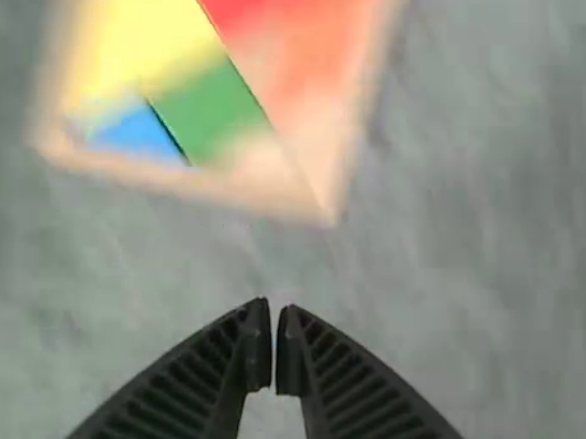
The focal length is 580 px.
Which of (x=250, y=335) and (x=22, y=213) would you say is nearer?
(x=250, y=335)

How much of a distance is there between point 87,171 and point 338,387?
0.595 ft

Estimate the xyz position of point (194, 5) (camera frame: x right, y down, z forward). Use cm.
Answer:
(-4.0, -8.8, 23.8)

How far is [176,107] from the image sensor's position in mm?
245

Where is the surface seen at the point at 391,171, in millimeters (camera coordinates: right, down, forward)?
(43, -21, 251)

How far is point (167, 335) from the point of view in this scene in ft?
0.858

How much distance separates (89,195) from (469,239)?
6.59 inches

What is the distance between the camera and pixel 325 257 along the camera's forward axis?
0.257m

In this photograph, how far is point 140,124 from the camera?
24.5 centimetres

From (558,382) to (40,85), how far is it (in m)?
0.269

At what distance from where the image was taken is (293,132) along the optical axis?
0.248 meters

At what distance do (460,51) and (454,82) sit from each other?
1.3 cm

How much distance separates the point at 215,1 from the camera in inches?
9.37

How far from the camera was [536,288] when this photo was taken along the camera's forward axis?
26.4cm

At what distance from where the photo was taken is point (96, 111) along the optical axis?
0.800 feet

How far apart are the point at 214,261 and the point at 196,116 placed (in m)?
0.064

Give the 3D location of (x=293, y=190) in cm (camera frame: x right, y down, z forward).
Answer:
(0.0, -1.3, 25.2)

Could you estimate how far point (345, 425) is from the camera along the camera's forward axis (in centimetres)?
9.3

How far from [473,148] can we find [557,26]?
6.2 centimetres

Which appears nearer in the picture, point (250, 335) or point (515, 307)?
point (250, 335)
